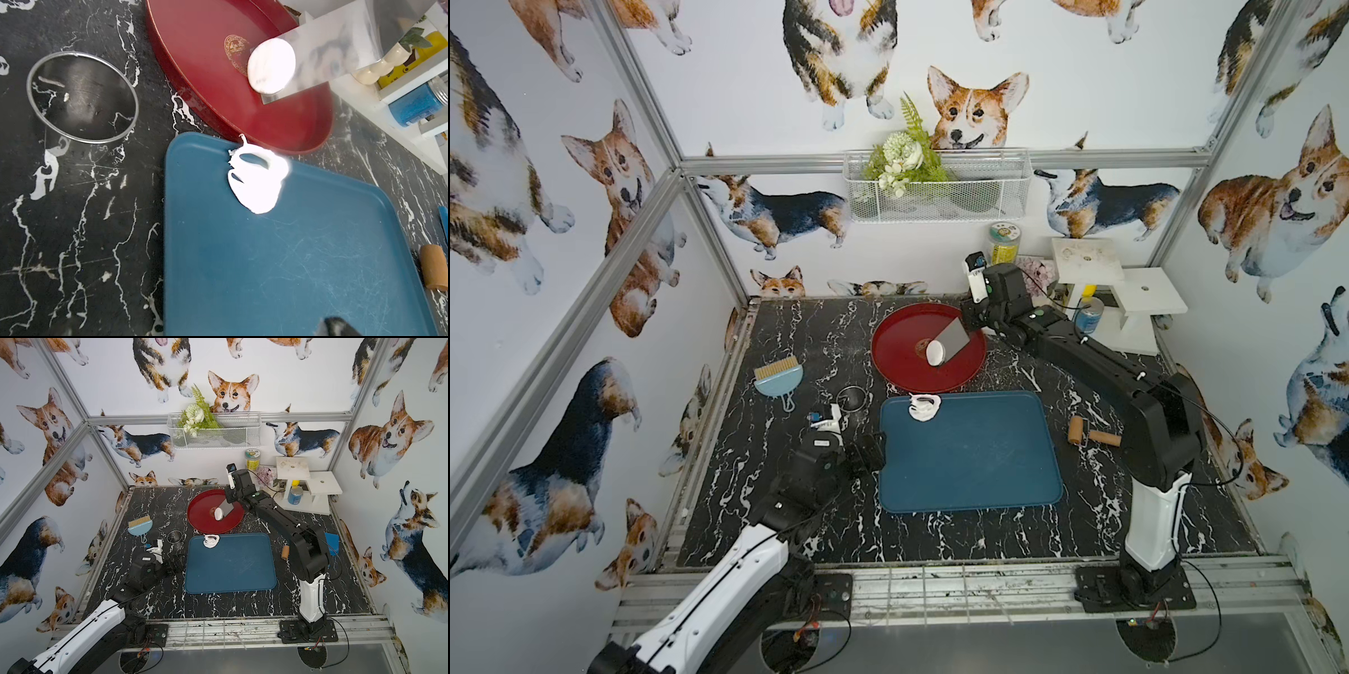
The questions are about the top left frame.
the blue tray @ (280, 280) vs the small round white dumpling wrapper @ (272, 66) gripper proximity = blue tray
